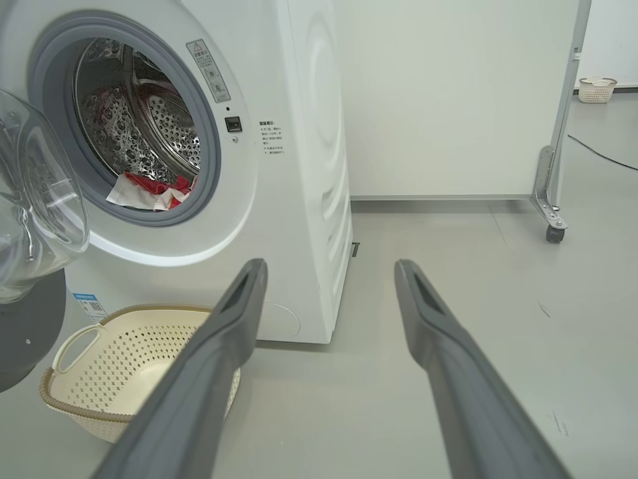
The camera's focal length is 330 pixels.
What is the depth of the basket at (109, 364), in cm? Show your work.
True size: about 23.6 cm
Edge pixels: (71, 417), (153, 305)
Size in pixels = sqrt((153 - 71)^2 + (417 - 305)^2) = 139 px
Distance = focal length * true size / size in pixels = 330 * 23.6 / 139 = 56.0 cm
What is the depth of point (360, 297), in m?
0.838
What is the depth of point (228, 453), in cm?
53.7
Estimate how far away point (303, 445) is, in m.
0.538
